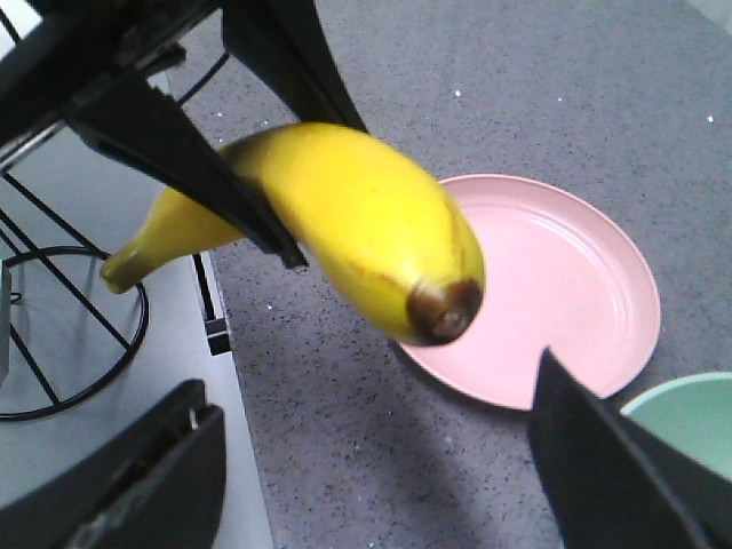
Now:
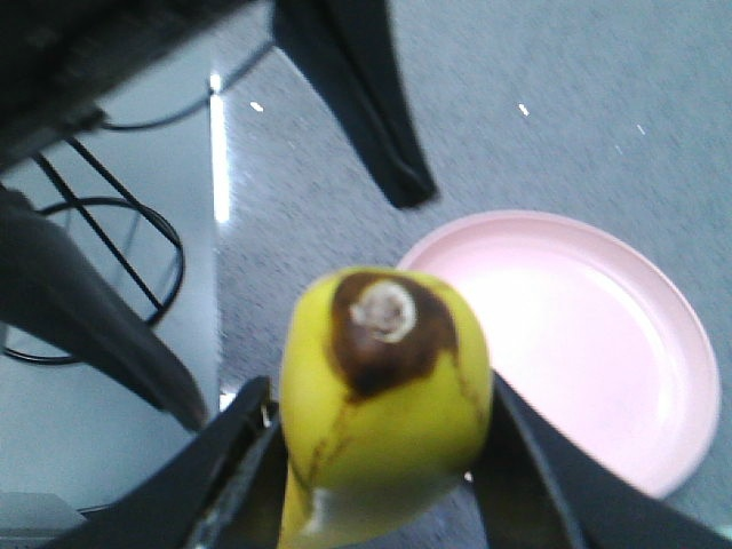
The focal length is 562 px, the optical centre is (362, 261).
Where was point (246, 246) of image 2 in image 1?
hidden
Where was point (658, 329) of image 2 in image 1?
[600, 256]
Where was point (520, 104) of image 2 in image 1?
[453, 88]
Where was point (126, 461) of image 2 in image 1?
hidden
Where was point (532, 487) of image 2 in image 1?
on the gripper
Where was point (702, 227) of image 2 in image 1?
[623, 171]
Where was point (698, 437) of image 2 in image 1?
[646, 332]
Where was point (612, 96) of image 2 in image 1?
[530, 74]
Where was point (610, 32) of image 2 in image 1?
[519, 21]
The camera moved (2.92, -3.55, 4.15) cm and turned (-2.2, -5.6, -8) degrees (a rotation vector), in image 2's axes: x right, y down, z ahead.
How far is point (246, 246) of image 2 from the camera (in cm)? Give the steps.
Match in image 1: hidden, so can't triangulate
Estimated depth ≈ 39.1 cm
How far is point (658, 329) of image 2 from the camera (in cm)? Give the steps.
Match in image 1: (600, 256)
Lens distortion: small
Corrected for the turn = (600, 256) rotated by (2.2, 5.6, 8) degrees = (667, 272)
Disparity in y = 272 − 329 = -57 px
Pixels from centre = 272 − 261 = 11 px
Depth = (focal length × move down − pixels from centre × move ahead) ÷ disparity = (562 × (-3.55) − 11 × 4.15) ÷ (-57) = (-1995.1 − 45.65) ÷ (-57) = -2040.75 ÷ (-57) = 35.8 cm
